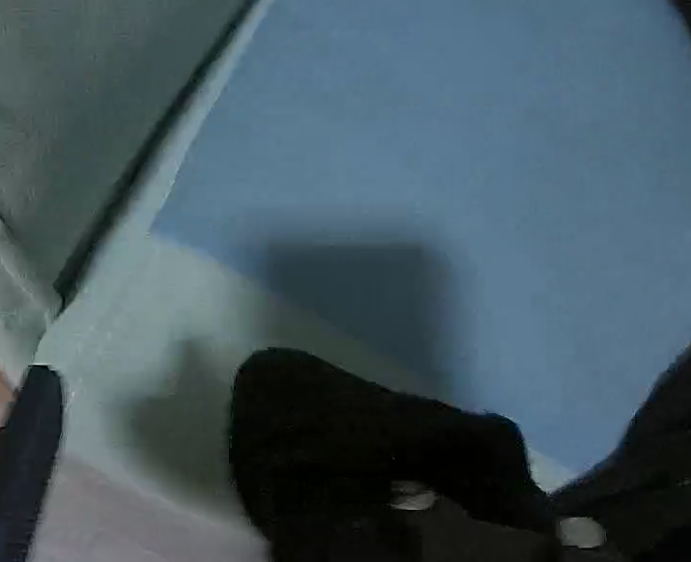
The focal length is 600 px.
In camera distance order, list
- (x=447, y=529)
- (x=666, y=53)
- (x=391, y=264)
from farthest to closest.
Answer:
1. (x=666, y=53)
2. (x=391, y=264)
3. (x=447, y=529)

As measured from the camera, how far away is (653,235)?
411 millimetres

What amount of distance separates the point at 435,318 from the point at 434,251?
0.042m

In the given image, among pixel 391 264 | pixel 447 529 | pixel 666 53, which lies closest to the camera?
pixel 447 529

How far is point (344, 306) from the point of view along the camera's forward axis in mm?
328

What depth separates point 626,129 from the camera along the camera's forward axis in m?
0.450

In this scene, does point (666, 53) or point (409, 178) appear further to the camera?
point (666, 53)

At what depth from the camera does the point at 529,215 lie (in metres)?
0.387

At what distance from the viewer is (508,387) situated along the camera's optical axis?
333 mm

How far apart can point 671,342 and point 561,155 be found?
0.513 feet

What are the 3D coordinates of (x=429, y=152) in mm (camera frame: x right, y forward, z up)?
(58, 386, 82)

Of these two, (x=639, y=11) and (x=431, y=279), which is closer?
(x=431, y=279)

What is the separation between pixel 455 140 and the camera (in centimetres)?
39.6

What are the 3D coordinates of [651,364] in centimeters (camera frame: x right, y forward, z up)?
(21.2, 36.5, -5.8)

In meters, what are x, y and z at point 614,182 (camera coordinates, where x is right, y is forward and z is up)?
(0.211, 0.421, 0.068)

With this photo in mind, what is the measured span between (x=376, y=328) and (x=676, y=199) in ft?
0.962

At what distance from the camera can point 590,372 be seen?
0.350m

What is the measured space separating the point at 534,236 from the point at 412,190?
3.53 inches

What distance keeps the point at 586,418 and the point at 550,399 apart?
0.029m

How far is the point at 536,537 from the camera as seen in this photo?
0.294 feet

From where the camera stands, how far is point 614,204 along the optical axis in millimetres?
412

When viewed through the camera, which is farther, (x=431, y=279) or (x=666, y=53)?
(x=666, y=53)

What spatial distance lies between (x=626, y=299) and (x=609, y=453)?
106 mm
